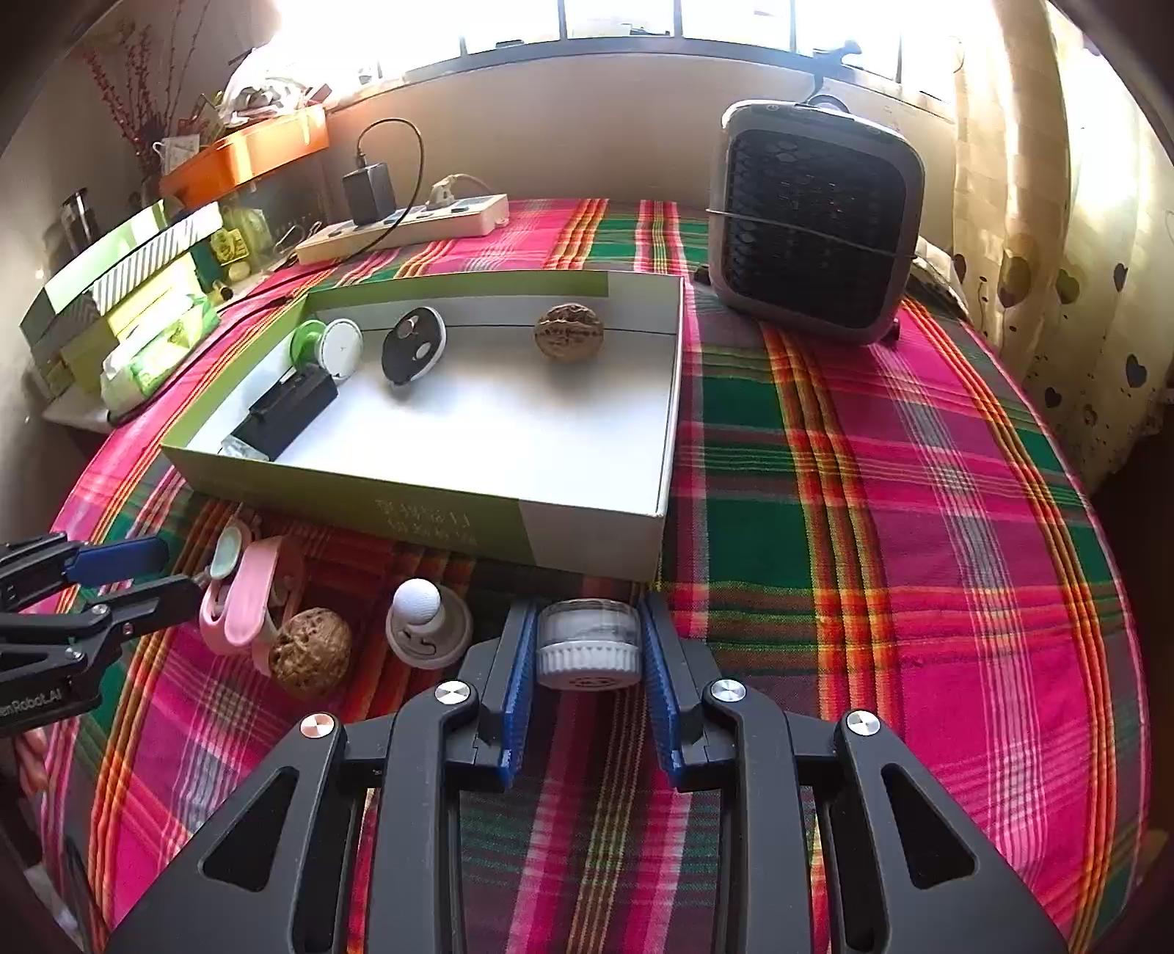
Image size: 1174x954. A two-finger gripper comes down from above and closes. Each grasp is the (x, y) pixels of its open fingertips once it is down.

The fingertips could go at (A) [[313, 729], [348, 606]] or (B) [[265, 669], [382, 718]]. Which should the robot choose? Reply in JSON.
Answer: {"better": "A", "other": "blocked"}

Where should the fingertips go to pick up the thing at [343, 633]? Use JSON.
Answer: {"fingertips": [[309, 731], [342, 602]]}

